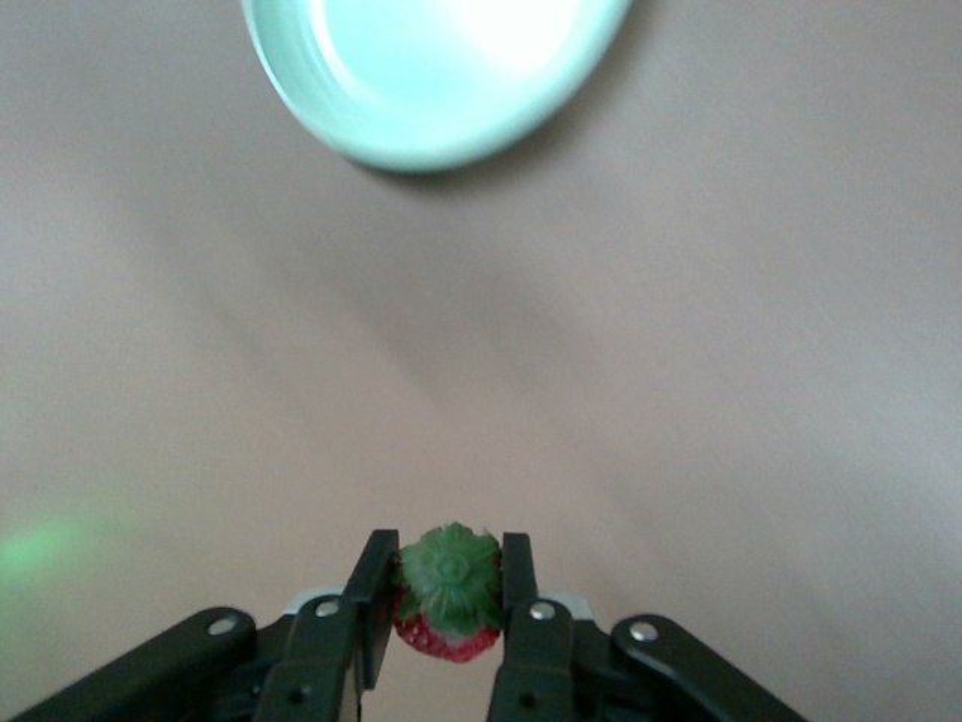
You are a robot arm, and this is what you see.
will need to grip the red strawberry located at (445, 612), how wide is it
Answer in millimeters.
25 millimeters
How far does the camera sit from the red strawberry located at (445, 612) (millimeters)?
131 millimeters
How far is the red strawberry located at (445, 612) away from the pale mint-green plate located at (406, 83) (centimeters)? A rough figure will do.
25 centimeters
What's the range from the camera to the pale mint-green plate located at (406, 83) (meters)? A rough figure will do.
0.29 meters
